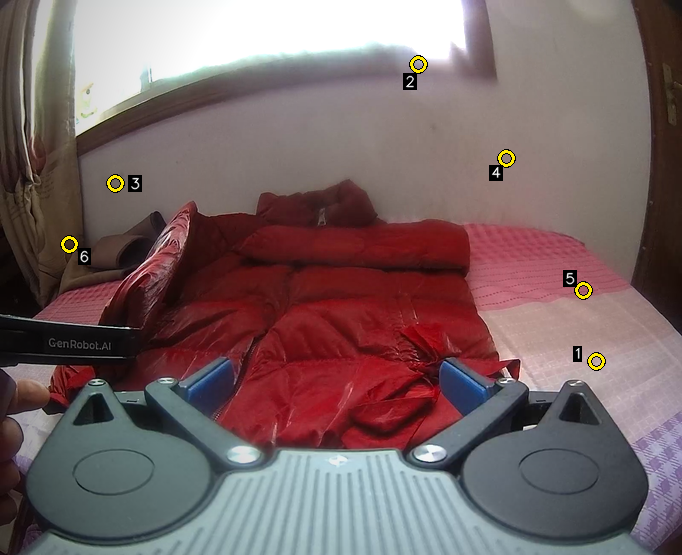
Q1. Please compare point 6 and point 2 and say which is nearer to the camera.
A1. Point 2

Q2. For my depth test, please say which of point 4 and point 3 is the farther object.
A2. Point 3

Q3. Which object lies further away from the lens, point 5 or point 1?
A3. Point 5

